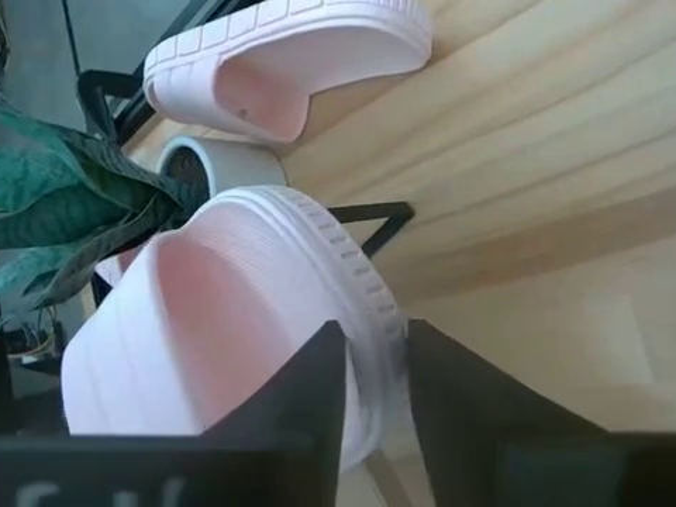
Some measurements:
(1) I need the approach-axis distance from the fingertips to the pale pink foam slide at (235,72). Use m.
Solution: 0.230 meters
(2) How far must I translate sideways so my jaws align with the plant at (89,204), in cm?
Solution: left by 17.9 centimeters
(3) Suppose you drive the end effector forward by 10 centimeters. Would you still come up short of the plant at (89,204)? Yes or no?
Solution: yes
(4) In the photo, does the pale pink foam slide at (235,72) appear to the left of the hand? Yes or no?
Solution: yes
